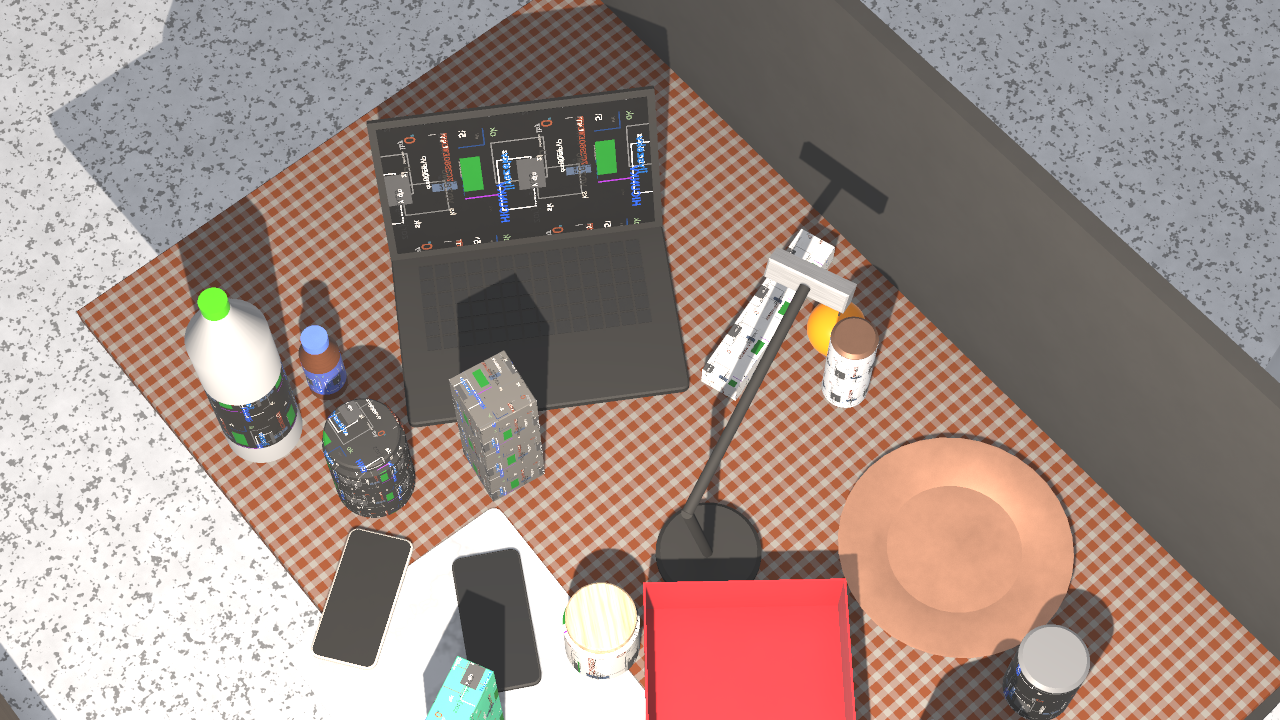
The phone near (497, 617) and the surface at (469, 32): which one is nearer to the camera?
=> phone near (497, 617)
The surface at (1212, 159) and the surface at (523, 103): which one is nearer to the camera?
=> surface at (523, 103)
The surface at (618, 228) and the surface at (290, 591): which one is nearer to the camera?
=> surface at (618, 228)
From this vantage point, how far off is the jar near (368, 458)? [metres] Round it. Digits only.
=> 2.2
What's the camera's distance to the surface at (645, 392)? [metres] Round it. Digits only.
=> 2.3
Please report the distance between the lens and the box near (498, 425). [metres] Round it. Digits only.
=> 2.1
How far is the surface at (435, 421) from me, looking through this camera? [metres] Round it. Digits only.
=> 2.3
